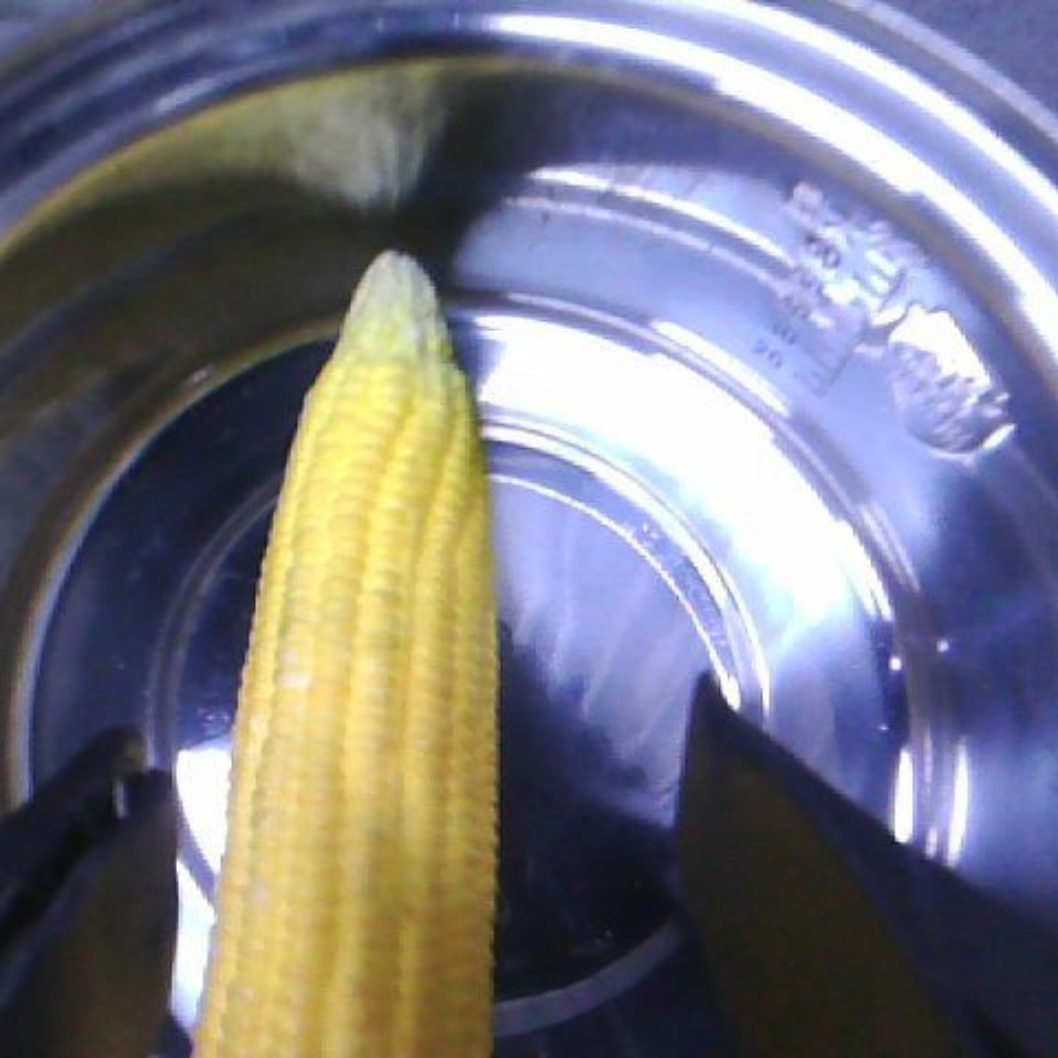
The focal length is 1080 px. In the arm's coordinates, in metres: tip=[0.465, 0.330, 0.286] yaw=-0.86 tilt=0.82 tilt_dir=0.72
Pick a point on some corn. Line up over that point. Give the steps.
Corn: at (360, 750)
Going straight down, the gripper lands at: (431, 859)
Offset right in the image ≈ -0.010 m
Offset up in the image ≈ 0.015 m
Image right, in the arm's axes = (cos(yaw), sin(yaw)) = (cos(-0.86), sin(-0.86)) = (0.652, -0.758)
Image up, in the arm's axes = (-sin(yaw), cos(yaw)) = (0.758, 0.652)
Move = offset right × image right + offset up × image up = -0.010 × (0.652, -0.758) + 0.015 × (0.758, 0.652) = (0.005, 0.017) m
New position = tip + move = (0.465, 0.330) + (0.005, 0.017) = (0.470, 0.347) m
Distance to move = √(0.005² + 0.017²) = 0.018 m
Lined up before moving (within 0.02 m)? 0.018 < 0.02, so yes
